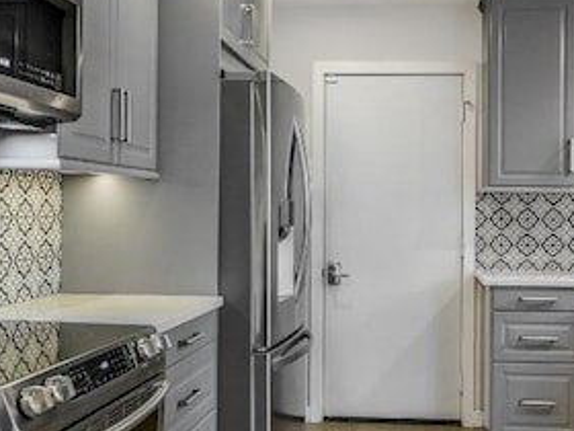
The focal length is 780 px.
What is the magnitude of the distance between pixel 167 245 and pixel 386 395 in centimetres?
202

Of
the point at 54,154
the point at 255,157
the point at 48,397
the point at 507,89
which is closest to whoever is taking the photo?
the point at 48,397

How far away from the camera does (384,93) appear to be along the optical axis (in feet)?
14.8

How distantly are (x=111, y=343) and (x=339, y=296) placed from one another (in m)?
2.62

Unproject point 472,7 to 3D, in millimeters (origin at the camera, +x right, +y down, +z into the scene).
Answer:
(1080, -1208, 4444)

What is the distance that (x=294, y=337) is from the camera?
3.36m

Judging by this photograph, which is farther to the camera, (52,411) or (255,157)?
(255,157)

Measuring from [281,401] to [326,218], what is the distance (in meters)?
1.59

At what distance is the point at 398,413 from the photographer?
4.49 meters

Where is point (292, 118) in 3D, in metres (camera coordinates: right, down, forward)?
(0.03, -0.42, 3.35)

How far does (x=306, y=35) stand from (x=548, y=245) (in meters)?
1.86

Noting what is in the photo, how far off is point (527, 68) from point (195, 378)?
2414mm

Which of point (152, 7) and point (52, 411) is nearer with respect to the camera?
point (52, 411)

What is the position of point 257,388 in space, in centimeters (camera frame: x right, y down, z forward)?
(-11, 66, 301)

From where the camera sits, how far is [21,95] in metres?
1.99

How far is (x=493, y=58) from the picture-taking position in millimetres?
4054

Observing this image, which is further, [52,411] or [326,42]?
[326,42]

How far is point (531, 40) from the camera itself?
4.01m

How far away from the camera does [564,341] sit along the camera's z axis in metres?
3.78

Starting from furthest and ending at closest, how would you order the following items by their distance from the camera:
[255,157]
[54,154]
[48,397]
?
1. [255,157]
2. [54,154]
3. [48,397]

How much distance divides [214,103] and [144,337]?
1.11 metres

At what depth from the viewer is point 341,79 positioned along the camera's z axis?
4.54 meters

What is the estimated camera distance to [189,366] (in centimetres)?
271
